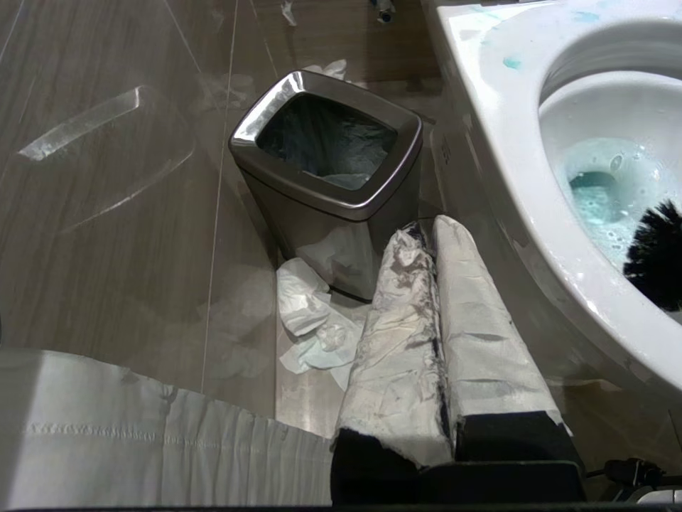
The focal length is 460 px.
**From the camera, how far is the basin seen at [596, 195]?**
59.8 cm from the camera.

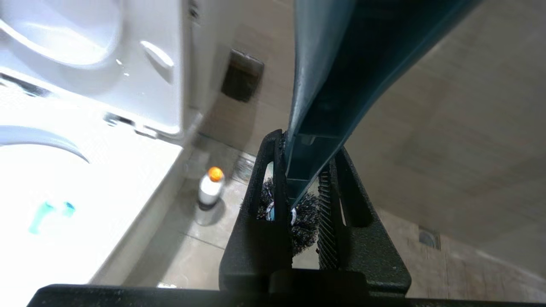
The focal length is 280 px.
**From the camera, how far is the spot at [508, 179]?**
78.8 cm from the camera.

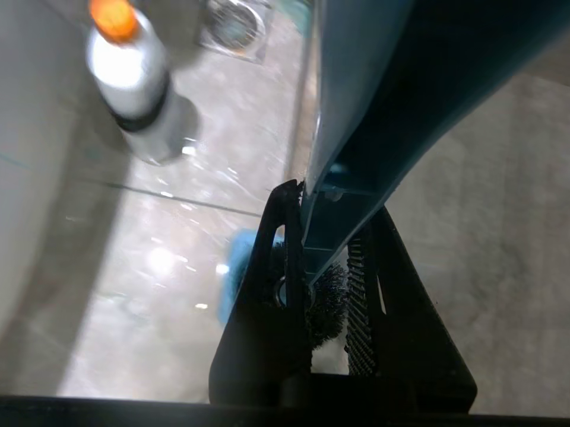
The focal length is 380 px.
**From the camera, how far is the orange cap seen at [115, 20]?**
28.4 cm from the camera.

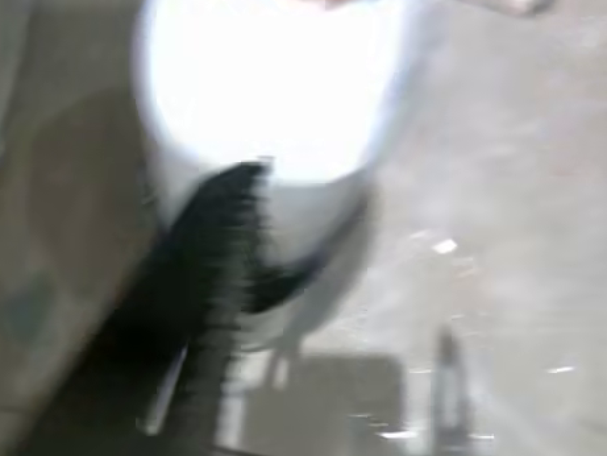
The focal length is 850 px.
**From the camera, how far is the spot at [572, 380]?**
36.5 cm from the camera.

